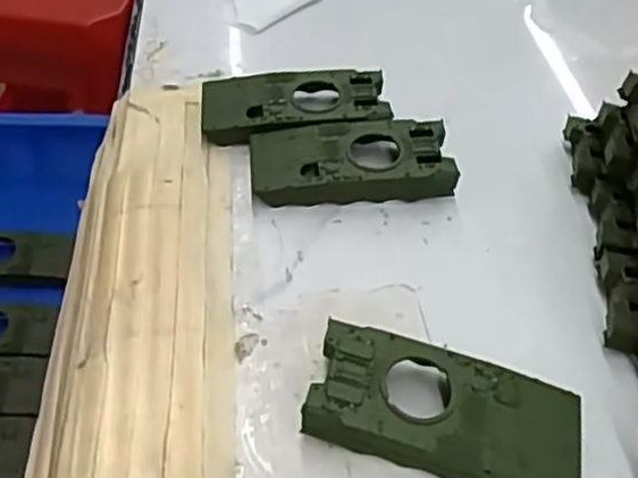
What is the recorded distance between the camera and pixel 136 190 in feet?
1.233

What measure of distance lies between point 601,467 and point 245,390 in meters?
0.142

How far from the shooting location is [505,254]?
1.224ft

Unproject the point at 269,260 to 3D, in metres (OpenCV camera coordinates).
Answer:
(-0.024, 0.010, 0.362)

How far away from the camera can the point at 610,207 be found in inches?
14.74

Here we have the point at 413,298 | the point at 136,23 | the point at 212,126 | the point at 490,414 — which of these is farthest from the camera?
the point at 136,23

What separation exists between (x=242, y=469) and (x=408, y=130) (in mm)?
197

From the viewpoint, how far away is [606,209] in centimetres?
37.4

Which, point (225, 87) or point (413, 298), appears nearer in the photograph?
point (413, 298)

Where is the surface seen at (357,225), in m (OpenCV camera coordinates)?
(0.019, -0.007, 0.380)

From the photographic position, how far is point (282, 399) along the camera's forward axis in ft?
1.033

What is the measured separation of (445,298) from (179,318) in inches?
4.80

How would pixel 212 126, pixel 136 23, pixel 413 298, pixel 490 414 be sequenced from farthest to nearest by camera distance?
pixel 136 23, pixel 212 126, pixel 413 298, pixel 490 414

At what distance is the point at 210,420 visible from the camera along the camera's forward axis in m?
0.303

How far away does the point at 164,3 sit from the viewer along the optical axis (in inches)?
19.90

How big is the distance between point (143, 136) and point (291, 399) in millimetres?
179

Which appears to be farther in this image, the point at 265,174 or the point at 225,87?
the point at 225,87

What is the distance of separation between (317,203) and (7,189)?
420mm

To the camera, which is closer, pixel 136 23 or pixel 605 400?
pixel 605 400

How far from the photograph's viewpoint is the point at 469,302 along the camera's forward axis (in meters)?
0.352

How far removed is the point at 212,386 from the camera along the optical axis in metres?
0.312

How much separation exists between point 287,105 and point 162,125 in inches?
2.89

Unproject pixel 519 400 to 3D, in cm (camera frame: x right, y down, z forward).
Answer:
(7.9, 6.3, 30.5)
